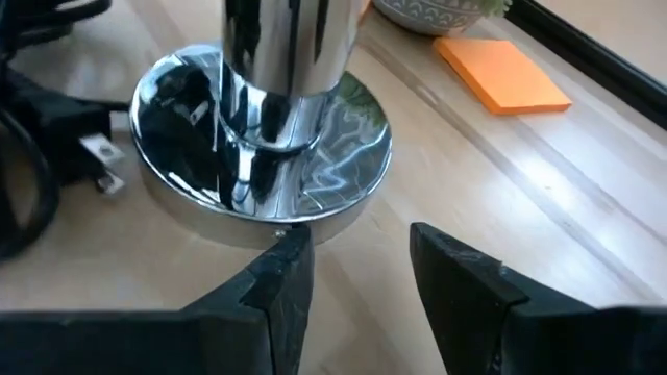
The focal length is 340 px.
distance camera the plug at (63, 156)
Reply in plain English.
The plug at (63, 156) has a depth from the camera of 0.107 meters.
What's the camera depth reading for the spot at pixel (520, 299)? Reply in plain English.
Looking through the camera, the spot at pixel (520, 299) is about 0.061 meters away.
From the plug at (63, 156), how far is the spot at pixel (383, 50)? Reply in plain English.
A string stretched from the plug at (63, 156) to the spot at pixel (383, 50) would measure 0.189 meters.
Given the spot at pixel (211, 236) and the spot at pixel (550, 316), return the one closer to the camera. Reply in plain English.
For the spot at pixel (211, 236) versus the spot at pixel (550, 316), closer to the camera is the spot at pixel (550, 316).
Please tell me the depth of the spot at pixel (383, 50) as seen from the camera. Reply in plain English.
In camera coordinates, the spot at pixel (383, 50) has a depth of 0.228 meters.
